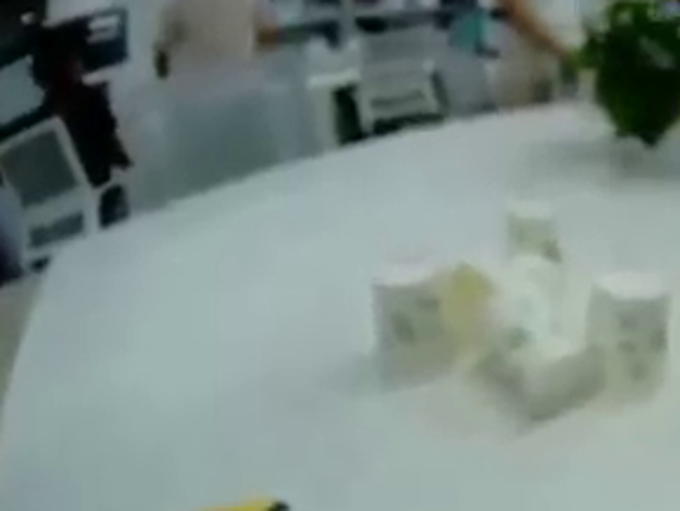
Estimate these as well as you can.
How far away does point (170,137) sit from the point where this was shot? 107.6 centimetres, roughly.
Report the depth value at the potted plant at (667,69). Close to 57.7 centimetres.
depth from camera for point (547,55) I'd say 141.2 centimetres.
So how far away from us is point (431,60) in this picture? The camera is 289.4 centimetres from point (431,60).
Not the pixel distance, the real one: how far is point (674,375) from the potted plant at (667,69)? Estimated: 50.4 centimetres.
Which one's further back, point (674,375) or point (410,24)? Point (410,24), by depth.
How far away from the viewer does point (135,422) sit? 42.0 centimetres, roughly.
How far away does point (370,509) sit from the point where this was shot? 28.5 centimetres from the camera.
